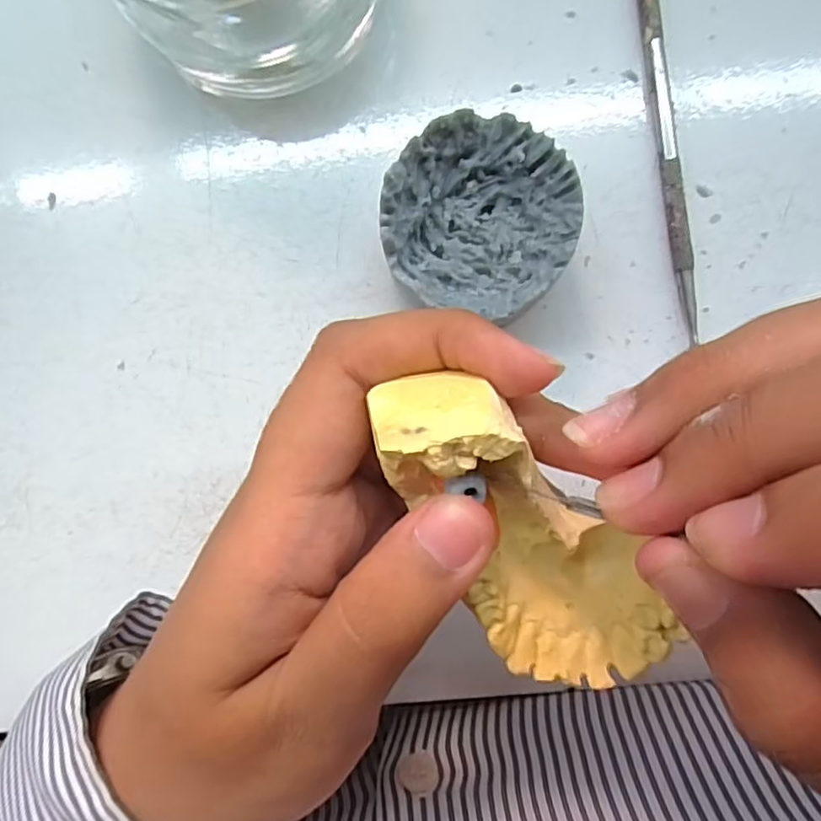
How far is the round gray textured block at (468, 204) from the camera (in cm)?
16.2
